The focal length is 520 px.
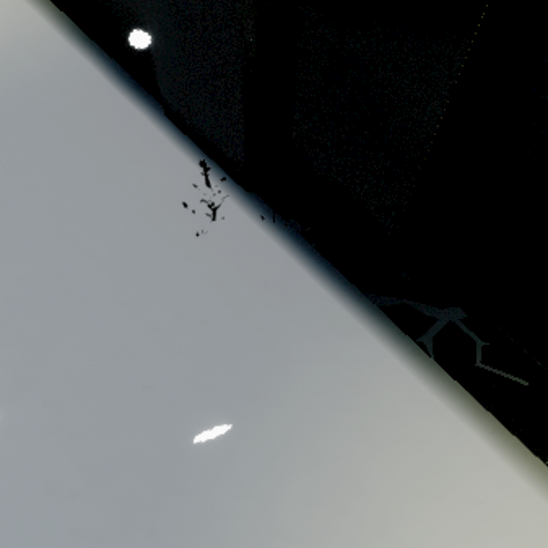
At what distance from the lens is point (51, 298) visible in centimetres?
320

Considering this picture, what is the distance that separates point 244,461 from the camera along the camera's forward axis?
2.75 m

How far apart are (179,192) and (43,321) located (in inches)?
45.1

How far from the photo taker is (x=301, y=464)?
274cm

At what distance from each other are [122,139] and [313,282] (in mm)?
1698

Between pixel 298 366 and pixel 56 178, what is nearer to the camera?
pixel 298 366

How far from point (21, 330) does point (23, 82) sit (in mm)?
1985

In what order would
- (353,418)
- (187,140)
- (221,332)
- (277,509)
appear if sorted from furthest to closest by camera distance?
1. (187,140)
2. (221,332)
3. (353,418)
4. (277,509)

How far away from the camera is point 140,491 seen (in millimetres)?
2692

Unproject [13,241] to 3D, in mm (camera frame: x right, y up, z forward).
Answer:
(-1519, 194, 3371)

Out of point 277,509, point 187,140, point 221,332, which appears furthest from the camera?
point 187,140

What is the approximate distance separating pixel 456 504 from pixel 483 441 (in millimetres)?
384

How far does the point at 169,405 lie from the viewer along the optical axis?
2.88 m

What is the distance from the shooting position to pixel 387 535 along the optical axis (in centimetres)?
258

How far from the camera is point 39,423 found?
284 cm

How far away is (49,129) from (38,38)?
3.19 feet

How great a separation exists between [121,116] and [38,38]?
105cm

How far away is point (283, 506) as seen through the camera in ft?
8.66

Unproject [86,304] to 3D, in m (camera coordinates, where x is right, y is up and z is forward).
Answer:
(-1.04, -0.18, 3.17)

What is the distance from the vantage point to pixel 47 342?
3.06 m

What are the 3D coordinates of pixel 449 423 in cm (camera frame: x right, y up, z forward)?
(101, -85, 285)

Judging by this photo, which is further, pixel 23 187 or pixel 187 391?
pixel 23 187

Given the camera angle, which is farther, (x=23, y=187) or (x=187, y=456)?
(x=23, y=187)
